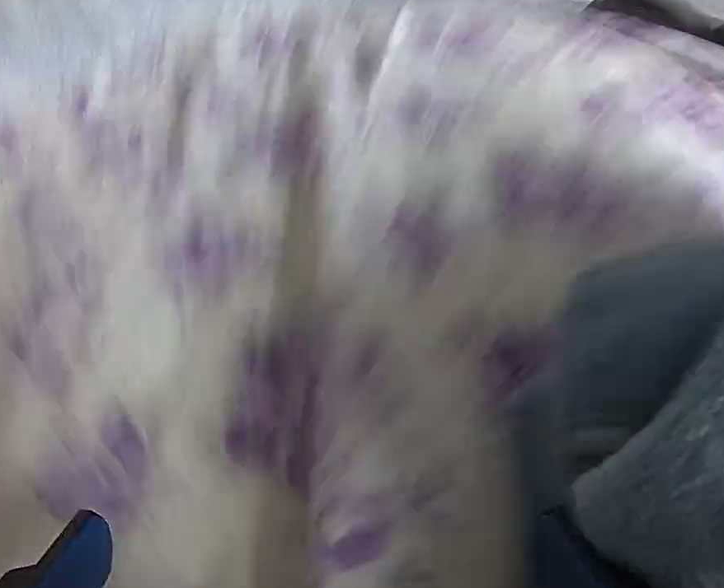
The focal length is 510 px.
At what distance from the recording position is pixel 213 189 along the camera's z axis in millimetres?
242

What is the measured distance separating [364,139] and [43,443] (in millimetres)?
197

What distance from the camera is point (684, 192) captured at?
0.210 meters

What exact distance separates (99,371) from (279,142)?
15.9cm

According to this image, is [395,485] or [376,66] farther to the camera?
[376,66]

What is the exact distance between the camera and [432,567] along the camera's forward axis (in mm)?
110

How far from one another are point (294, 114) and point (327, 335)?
0.585ft

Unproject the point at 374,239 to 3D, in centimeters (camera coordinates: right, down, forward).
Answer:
(0.5, -2.1, 19.3)

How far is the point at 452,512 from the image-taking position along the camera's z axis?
12.1 centimetres

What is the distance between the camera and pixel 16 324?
0.652 ft

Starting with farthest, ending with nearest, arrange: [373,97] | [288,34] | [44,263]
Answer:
[288,34]
[373,97]
[44,263]

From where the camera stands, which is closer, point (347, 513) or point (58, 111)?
point (347, 513)

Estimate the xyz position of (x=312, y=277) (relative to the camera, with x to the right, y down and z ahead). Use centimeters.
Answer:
(-1.7, -0.6, 17.6)

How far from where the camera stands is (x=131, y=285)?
200mm

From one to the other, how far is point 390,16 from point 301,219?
23.3cm

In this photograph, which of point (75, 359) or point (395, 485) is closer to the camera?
point (395, 485)

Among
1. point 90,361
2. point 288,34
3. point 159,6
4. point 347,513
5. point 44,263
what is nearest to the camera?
point 347,513

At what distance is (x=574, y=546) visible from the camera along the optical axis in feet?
0.278

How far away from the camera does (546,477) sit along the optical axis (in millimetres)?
120

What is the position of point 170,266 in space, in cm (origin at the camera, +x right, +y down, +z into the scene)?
(-8.0, -1.3, 20.4)

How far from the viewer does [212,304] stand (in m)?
0.185

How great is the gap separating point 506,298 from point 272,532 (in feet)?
0.359

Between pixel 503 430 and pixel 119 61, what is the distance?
0.502 m
